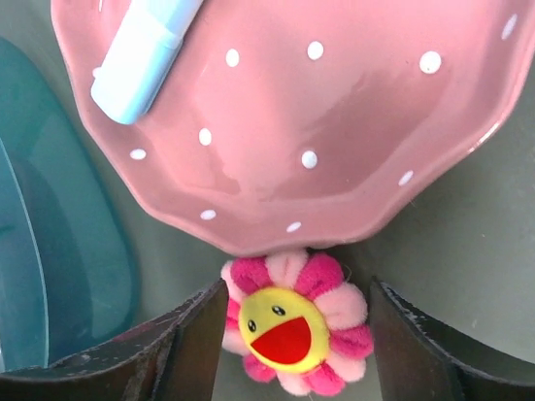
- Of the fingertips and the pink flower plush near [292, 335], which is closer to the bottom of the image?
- The pink flower plush near [292, 335]
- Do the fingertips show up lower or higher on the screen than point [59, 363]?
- Higher
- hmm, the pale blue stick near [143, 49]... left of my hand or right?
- Left
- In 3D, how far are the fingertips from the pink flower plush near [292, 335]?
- Around 0.019 metres
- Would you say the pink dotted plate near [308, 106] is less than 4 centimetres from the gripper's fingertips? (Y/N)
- N
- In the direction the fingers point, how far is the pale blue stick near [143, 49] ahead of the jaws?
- Around 0.071 metres
